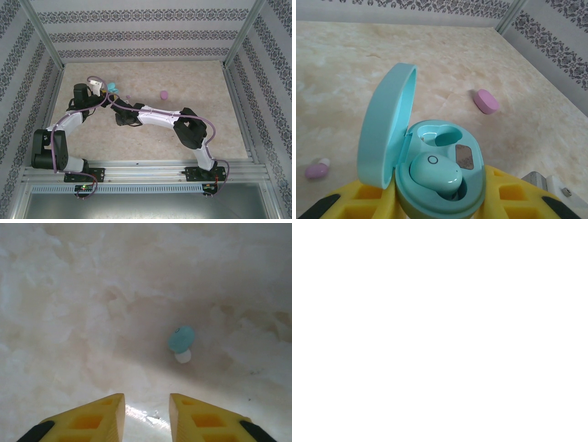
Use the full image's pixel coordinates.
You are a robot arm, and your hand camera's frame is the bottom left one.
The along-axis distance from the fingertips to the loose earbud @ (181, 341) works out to 0.046 meters.
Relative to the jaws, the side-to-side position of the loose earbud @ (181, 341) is 0.025 meters right.
